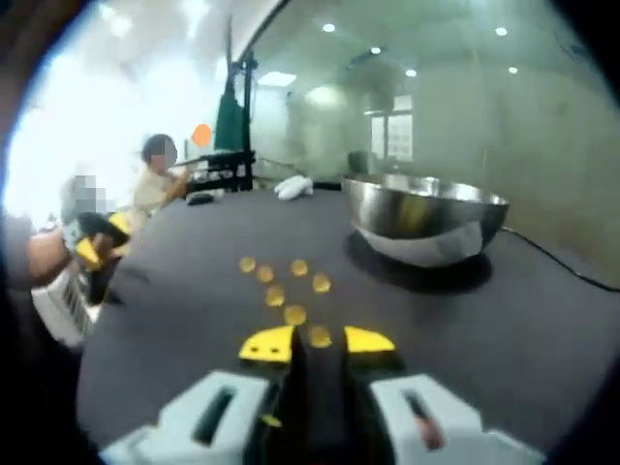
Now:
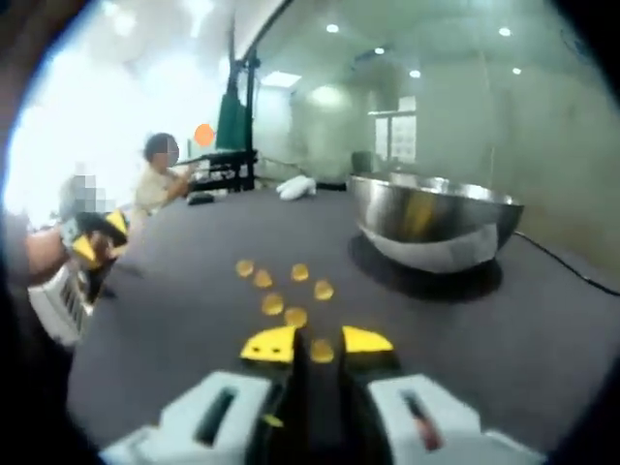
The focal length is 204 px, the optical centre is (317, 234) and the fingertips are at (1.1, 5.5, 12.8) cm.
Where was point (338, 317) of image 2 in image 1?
[335, 309]
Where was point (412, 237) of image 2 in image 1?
[402, 235]
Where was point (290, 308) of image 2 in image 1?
[289, 306]
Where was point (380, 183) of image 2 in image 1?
[372, 186]
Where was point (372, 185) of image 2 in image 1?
[365, 187]
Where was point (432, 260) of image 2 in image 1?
[421, 255]
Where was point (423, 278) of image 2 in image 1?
[415, 273]
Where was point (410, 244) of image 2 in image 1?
[400, 241]
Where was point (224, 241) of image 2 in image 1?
[225, 240]
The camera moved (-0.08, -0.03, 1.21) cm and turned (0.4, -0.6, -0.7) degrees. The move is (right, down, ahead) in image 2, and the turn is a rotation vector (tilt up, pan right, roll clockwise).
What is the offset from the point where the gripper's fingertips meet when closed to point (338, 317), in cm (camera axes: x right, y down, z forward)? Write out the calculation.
Match in image 1: (335, 309)
Lens distortion: small
Corrected for the turn = (335, 309) rotated by (-0.4, 0.6, 0.7) degrees = (336, 311)
Shift in y = 311 - 317 = -6 px, too small to triangulate
Depth ~ 14.0 cm
Right of the camera ~ 1.5 cm
Down from the camera ~ 6.1 cm
Offset = (right, down, depth) - fingertips = (1.5, 6.1, 14.0) - (1.1, 5.5, 12.8) = (0.4, 0.6, 1.2) cm
Is that point where the fingertips would close? maybe
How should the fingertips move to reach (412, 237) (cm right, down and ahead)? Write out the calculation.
Match in image 1: (402, 235)
Lens distortion: small
Corrected for the turn = (402, 235) rotated by (-0.4, 0.6, 0.7) degrees = (404, 237)
Shift in x = 404 - 412 = -8 px, too small to triangulate
Depth ~ 14.0 cm
Right of the camera ~ 7.0 cm
Down from the camera ~ 0.3 cm
Offset = (right, down, depth) - fingertips = (7.0, 0.3, 14.0) - (1.1, 5.5, 12.8) = (5.9, -5.2, 1.2) cm
Is that point where the fingertips would close? no
